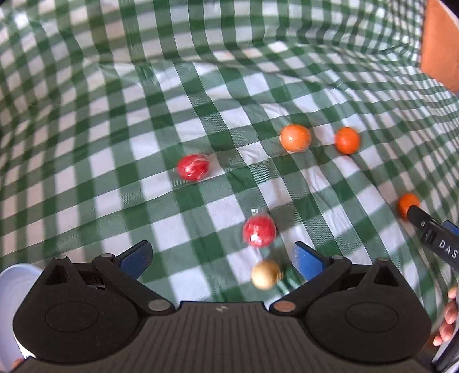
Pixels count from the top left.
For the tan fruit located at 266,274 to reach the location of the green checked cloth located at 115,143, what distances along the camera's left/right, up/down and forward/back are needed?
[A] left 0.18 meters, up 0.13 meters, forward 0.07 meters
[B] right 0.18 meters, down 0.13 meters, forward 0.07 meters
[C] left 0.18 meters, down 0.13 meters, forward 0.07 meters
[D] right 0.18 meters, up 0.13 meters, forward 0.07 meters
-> A
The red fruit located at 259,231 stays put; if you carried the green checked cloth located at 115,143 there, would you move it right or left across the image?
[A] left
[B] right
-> B
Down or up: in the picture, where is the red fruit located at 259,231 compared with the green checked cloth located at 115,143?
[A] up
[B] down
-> B
